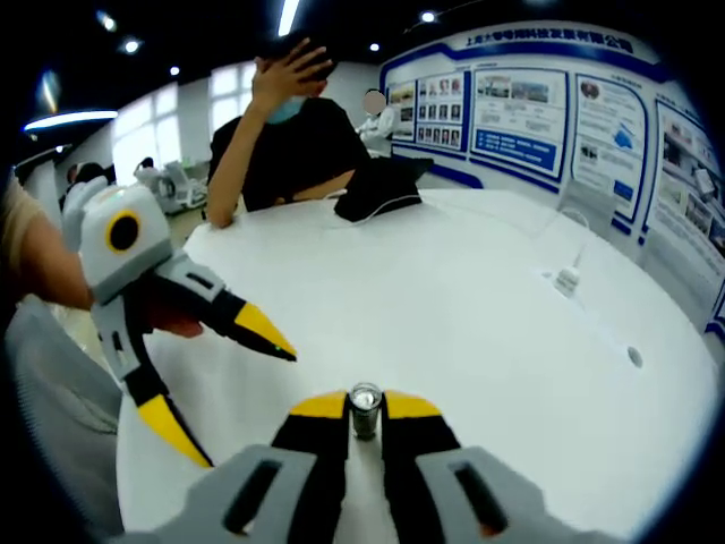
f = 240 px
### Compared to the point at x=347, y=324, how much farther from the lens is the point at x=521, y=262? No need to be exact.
4 in

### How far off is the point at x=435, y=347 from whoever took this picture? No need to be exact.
8 in

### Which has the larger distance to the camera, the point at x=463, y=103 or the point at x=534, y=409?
the point at x=463, y=103

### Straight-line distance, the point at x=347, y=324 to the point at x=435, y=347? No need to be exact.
3 in

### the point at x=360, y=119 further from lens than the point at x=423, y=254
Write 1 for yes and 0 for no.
1

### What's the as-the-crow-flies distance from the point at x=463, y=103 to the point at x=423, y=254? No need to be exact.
109 in

